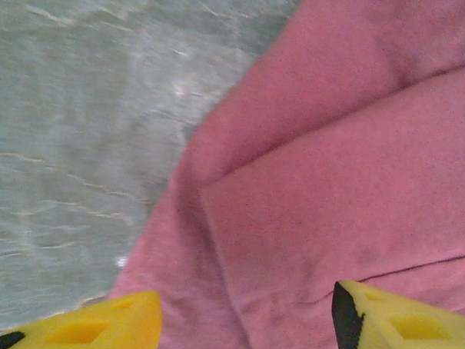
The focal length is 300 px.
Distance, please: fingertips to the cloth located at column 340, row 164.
About 0.067 m.
